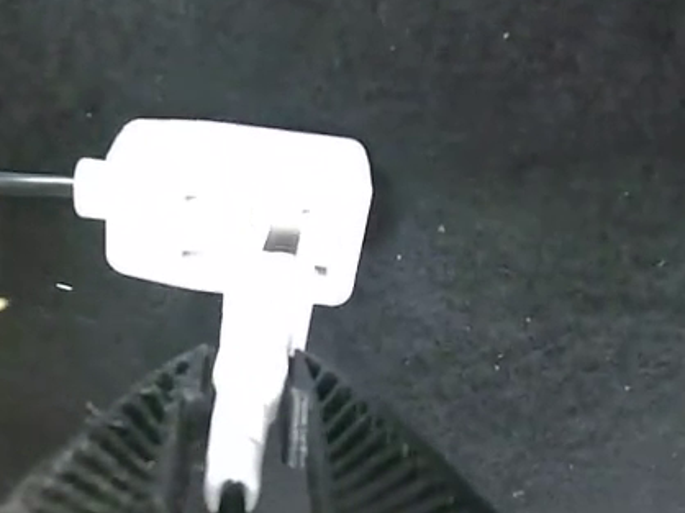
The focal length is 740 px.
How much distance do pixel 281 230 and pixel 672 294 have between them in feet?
0.306

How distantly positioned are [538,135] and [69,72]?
0.093 meters

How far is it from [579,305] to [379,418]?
3.20 inches

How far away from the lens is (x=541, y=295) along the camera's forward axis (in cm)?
17.3

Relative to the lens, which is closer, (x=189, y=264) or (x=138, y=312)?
(x=189, y=264)

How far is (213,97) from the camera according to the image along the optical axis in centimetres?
14.6

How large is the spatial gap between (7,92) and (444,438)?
0.436ft

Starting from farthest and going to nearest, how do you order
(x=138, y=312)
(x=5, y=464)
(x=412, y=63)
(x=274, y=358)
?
(x=5, y=464) → (x=138, y=312) → (x=412, y=63) → (x=274, y=358)

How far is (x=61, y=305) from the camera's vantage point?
0.557 feet

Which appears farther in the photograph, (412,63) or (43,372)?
(43,372)

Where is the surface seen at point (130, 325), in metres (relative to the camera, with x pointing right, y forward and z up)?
(-0.050, 0.173, -0.016)

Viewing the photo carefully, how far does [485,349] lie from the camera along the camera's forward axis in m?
0.181

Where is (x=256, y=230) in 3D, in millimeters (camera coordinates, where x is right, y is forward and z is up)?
(-16, 141, 5)

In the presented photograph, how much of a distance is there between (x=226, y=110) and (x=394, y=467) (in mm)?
80

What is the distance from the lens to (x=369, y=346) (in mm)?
179

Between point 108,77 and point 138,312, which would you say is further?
point 138,312

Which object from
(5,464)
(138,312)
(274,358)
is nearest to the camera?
(274,358)

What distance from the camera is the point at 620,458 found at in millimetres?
202

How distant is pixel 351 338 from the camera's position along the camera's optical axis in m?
0.178

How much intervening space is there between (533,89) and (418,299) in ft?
0.172

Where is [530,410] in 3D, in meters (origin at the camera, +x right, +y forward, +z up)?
(0.047, 0.192, -0.039)

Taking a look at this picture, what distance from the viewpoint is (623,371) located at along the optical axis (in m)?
0.186

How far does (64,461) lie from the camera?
95 millimetres
